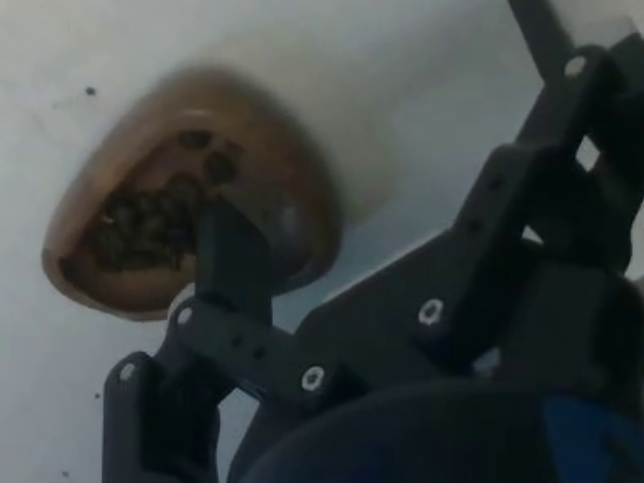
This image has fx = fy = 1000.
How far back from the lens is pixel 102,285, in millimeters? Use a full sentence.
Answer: From where the picture was taken, pixel 102,285 is about 318 millimeters away.
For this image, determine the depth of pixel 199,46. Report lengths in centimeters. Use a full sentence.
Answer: From the lens, pixel 199,46 is about 27.9 centimeters away.
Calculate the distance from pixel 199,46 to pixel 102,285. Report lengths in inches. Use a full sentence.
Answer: Measured in 3D, the distance from pixel 199,46 to pixel 102,285 is 3.4 inches.
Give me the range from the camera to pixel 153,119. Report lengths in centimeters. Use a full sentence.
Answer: Measured from the camera, pixel 153,119 is 27.0 centimeters away.
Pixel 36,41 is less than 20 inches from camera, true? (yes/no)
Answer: yes
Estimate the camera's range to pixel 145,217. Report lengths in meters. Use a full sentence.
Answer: Pixel 145,217 sits 0.308 meters from the camera.
